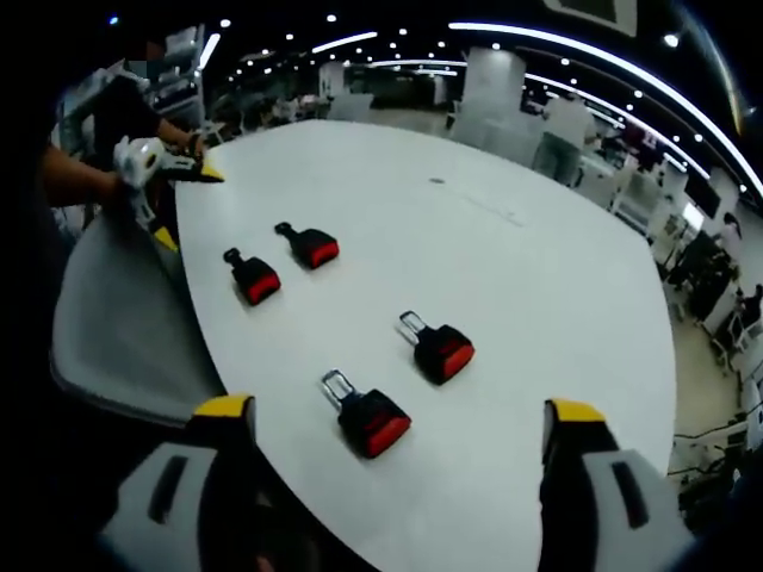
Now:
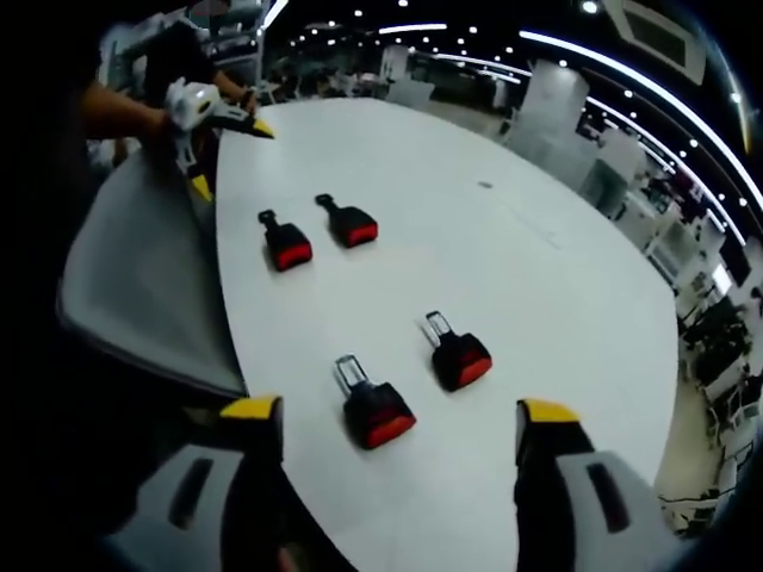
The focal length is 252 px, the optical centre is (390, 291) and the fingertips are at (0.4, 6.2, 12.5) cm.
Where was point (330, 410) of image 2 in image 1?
[327, 427]
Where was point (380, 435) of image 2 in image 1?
[379, 441]
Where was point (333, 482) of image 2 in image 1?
[344, 495]
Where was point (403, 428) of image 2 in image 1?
[400, 430]
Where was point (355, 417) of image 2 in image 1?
[351, 428]
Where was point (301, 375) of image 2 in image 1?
[290, 399]
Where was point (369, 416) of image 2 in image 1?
[364, 425]
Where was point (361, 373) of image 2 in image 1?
[348, 385]
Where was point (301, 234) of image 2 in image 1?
[266, 265]
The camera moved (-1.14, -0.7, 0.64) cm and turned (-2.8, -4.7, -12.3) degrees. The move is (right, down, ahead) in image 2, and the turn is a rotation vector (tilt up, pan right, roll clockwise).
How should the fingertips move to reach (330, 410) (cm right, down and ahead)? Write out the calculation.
Same point in image 1: (327, 427)
Lens distortion: too large to triangulate
Estimated depth ≈ 20.4 cm
Right of the camera ≈ -5.3 cm
Down from the camera ≈ 10.6 cm
From the fingertips = (right, down, depth) − fingertips = (-5.3, 10.6, 20.4) − (0.4, 6.2, 12.5) = (-5.7, 4.4, 7.9) cm
Between the fingers? no
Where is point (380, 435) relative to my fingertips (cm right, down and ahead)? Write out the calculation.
Same point in image 1: (379, 441)
Lens distortion: large, but it mostly cancels out here
With the camera's turn undone = (379, 441) rotated by (2.8, 4.7, 12.3) degrees = (370, 421)
Disparity in y = 421 − 435 = -14 px
Pixels from centre = 421 − 291 = 130 px
Depth = (focal length × move down − pixels from centre × move ahead) ÷ disparity = (252 × (-0.7) − 130 × 0.64) ÷ (-14) = (-176.4 − 83.2) ÷ (-14) = -259.6 ÷ (-14) = 18.5 cm
Right of the camera ≈ -0.8 cm
Down from the camera ≈ 11.9 cm
From the fingertips = (right, down, depth) − fingertips = (-0.8, 11.9, 18.5) − (0.4, 6.2, 12.5) = (-1.2, 5.7, 6.0) cm
Between the fingers? no
